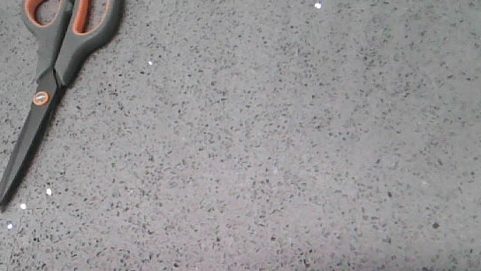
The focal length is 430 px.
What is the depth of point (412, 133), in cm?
24.8
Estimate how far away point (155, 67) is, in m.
0.300
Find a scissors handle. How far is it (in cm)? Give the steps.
Location: (80, 43)
Edge pixels: (65, 32), (103, 44)
Apparent size = sqrt((103 - 65)^2 + (44 - 32)^2) = 40 px
Actual size: about 2.8 cm
Depth = focal length * actual size / apparent size = 430 * 2.8 / 40 = 30.1 cm
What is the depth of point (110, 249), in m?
0.251
